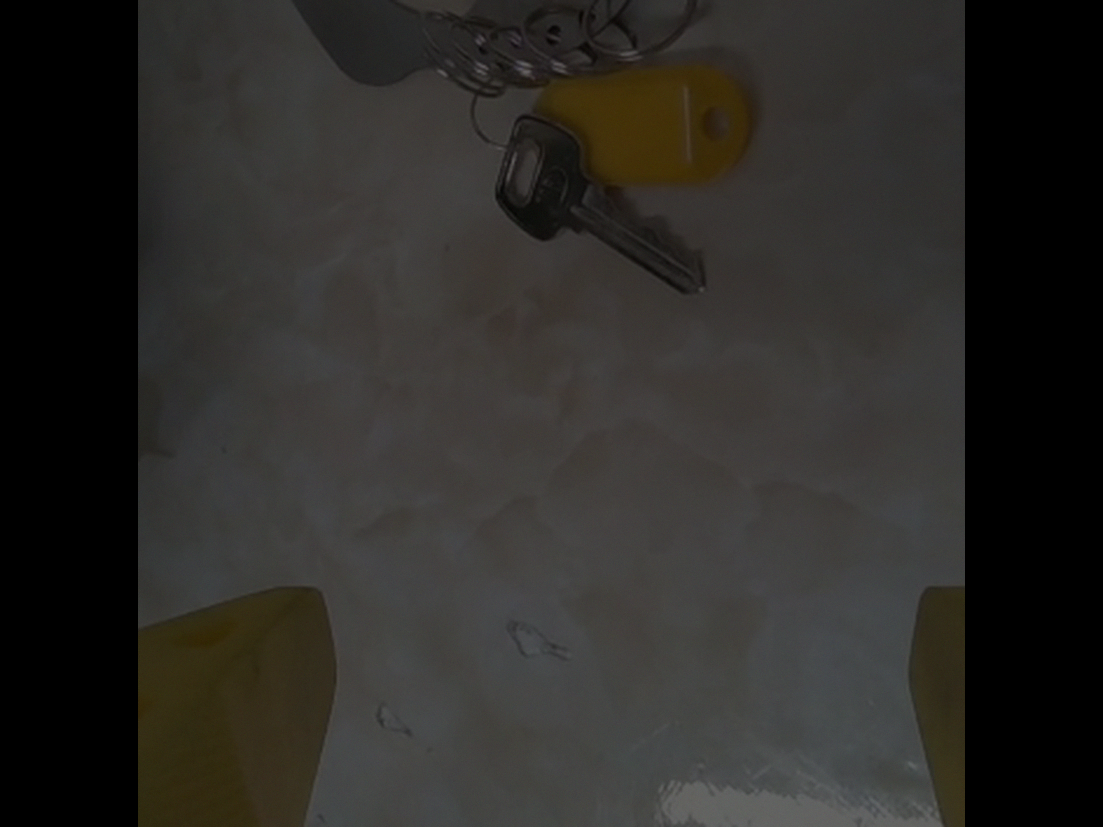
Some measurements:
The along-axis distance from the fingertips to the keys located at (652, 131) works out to 9.9 centimeters.
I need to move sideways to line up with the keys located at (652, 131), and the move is 0.6 centimeters to the right.
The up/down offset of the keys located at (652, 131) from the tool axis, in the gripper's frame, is 2.3 centimeters up.
